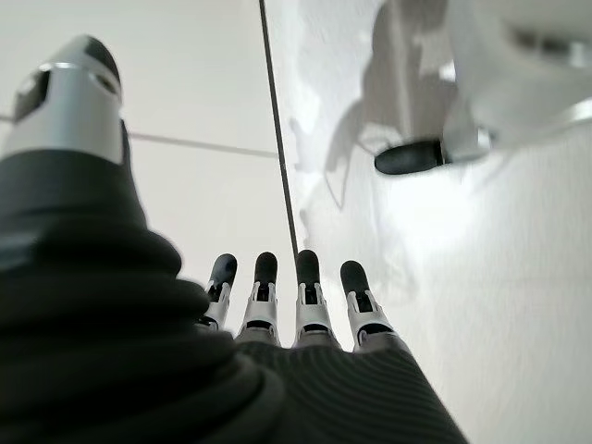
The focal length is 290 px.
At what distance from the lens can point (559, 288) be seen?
1.535 ft

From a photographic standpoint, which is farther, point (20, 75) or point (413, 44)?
point (413, 44)

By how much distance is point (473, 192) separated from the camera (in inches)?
19.68

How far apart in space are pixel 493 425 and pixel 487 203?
0.386 meters

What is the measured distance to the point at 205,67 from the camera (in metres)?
0.348

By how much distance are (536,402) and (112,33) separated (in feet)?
2.522

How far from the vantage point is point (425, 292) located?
0.540 m

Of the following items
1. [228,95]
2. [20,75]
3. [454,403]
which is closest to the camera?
[20,75]

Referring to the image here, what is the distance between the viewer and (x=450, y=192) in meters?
0.513

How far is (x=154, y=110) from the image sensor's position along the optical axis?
26.9cm

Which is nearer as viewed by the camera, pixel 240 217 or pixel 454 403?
pixel 240 217

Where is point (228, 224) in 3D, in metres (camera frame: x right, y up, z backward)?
(-0.061, -0.022, -0.364)

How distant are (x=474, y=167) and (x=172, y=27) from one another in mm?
494

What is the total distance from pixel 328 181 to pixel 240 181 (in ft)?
0.796

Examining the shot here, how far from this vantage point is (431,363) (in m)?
0.549

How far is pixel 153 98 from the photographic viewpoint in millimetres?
268

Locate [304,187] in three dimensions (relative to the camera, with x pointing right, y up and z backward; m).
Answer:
(0.060, 0.041, -0.609)

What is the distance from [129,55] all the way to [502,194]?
0.554m

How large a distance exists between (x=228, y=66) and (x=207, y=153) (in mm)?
142

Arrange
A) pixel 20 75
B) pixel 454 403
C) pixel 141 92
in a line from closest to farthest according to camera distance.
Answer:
pixel 20 75, pixel 141 92, pixel 454 403

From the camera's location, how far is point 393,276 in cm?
55.9

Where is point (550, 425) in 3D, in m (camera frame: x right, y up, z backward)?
(0.451, -0.359, -0.487)
